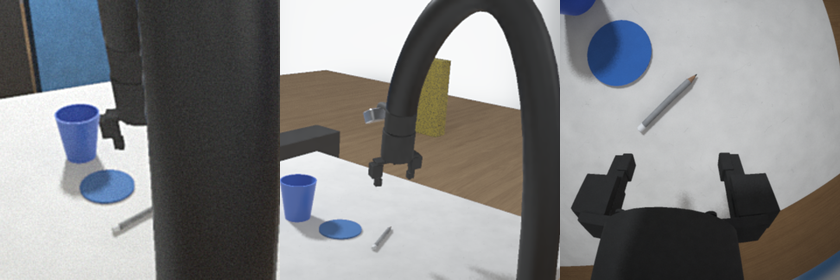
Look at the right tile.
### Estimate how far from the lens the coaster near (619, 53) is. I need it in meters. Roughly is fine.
0.19m.

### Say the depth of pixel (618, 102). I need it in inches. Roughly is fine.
8in.

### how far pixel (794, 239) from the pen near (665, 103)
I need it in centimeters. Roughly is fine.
233cm.

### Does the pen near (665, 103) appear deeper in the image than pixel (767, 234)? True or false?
False.

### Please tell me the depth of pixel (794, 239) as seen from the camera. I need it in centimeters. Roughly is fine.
175cm.

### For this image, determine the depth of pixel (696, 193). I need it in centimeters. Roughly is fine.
30cm.

